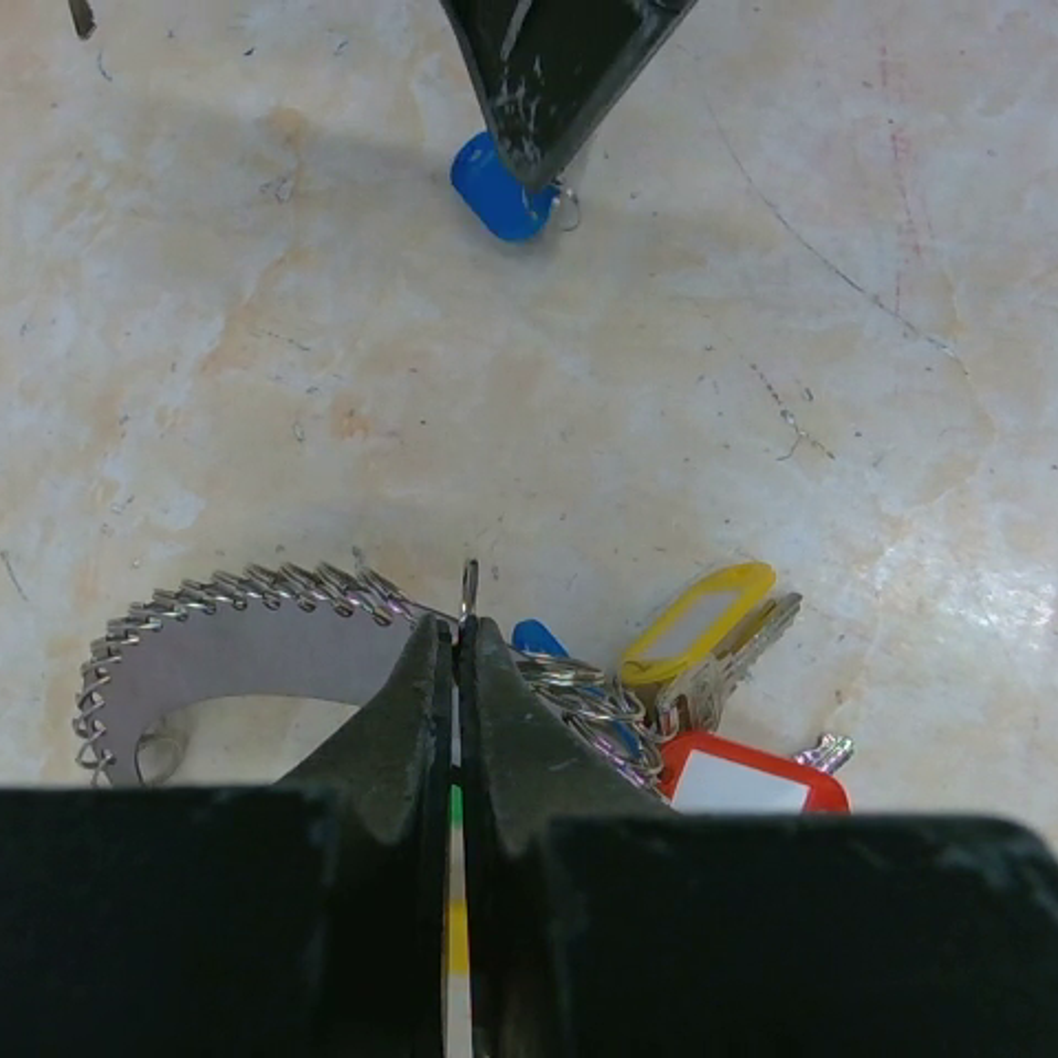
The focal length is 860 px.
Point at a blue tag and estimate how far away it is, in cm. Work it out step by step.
Position in the image: (505, 208)
Opposite edges: (457, 157), (543, 225)
Span in the image = √((543 - 457)² + (225 - 157)²) = 110 px
True span ≈ 3.0 cm
Distance = focal length · true span / span in the image = 860 · 3.0 / 110 = 23.5 cm
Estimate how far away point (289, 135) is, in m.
0.28
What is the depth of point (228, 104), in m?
0.29
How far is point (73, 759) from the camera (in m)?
0.23
